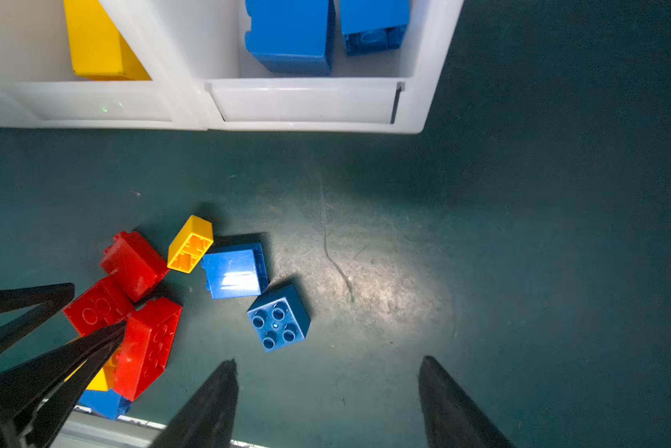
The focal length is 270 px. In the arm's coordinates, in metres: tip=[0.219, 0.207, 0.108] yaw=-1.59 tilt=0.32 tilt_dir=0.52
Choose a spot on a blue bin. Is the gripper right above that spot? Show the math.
Blue bin: at (301, 99)
Where the gripper would land: (341, 271)
Error right in the image: about -0.018 m
Error up in the image: about 0.099 m
Image right, in the arm's axes = (cos(yaw), sin(yaw)) = (cos(-1.59), sin(-1.59)) = (-0.019, -1.000)
Image up, in the arm's axes = (-sin(yaw), cos(yaw)) = (1.000, -0.019)
Move = error right * image right + error up * image up = -0.018 * (-0.019, -1.000) + 0.099 * (1.000, -0.019) = (0.099, 0.016) m
Goal = tip + move = (0.219, 0.207) + (0.099, 0.016) = (0.318, 0.223) m
Distance to move = sqrt(0.099^2 + 0.016^2) = 0.100 m
Lined up (within 0.02 m)? 0.100 >= 0.02, so no
